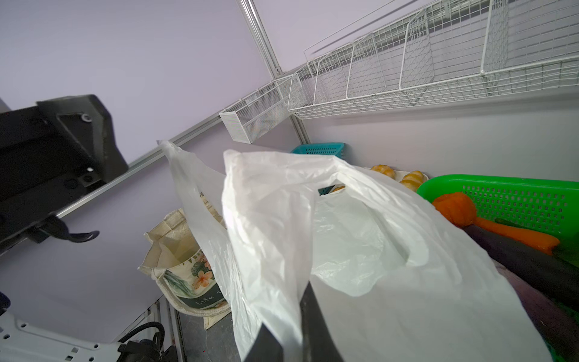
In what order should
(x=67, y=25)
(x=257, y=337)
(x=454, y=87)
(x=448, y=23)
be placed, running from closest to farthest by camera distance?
(x=257, y=337) → (x=454, y=87) → (x=448, y=23) → (x=67, y=25)

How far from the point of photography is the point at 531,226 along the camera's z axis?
365mm

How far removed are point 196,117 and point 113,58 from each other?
23.5cm

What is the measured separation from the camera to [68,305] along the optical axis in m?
0.550

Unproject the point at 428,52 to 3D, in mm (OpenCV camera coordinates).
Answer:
(288, -240, 429)

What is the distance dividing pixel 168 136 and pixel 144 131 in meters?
0.060

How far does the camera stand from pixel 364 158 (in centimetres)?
73.9

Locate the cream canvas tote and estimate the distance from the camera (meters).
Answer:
[185, 269], 0.381 meters

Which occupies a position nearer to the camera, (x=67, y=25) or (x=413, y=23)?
(x=413, y=23)

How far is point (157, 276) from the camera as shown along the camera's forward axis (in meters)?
0.376

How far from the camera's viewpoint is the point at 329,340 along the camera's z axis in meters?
0.061

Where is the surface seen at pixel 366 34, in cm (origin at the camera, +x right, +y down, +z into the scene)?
(17.9, -31.7, 49.1)

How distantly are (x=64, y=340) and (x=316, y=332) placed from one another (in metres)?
0.496

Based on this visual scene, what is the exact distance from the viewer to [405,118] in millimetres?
554

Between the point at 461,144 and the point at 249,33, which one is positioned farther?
the point at 249,33

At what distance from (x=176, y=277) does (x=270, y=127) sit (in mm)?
451

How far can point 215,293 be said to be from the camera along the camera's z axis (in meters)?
0.451

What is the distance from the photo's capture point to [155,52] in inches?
23.12

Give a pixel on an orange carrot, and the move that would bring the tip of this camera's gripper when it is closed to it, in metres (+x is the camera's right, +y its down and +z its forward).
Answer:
(516,233), offset (0.386, 0.045, 0.254)
